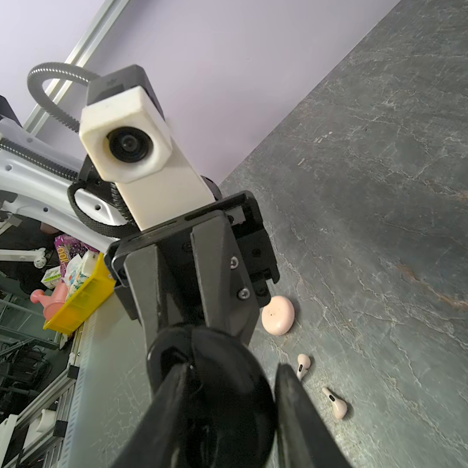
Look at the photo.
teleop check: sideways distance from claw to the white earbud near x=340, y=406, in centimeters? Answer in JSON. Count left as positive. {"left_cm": -11.2}
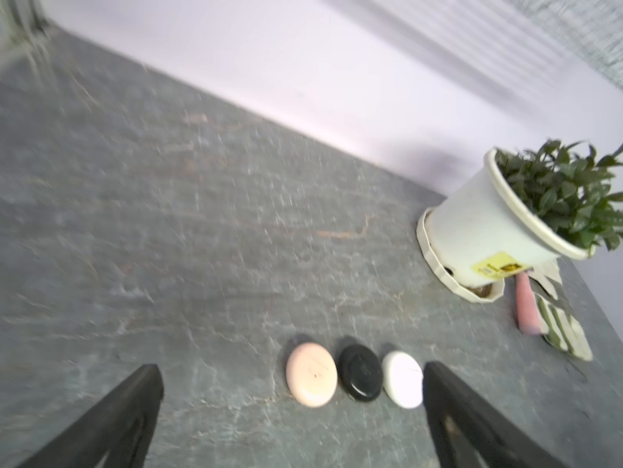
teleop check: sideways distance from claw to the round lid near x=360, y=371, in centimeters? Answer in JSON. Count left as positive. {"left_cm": -7.5}
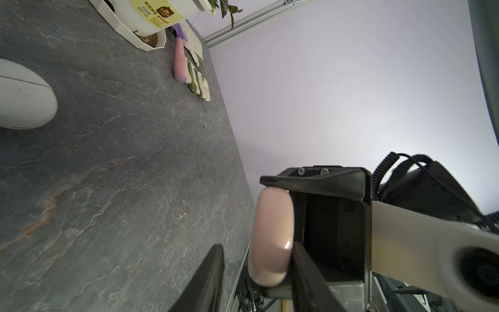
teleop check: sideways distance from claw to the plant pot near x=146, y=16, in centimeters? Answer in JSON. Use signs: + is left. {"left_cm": 16.3}
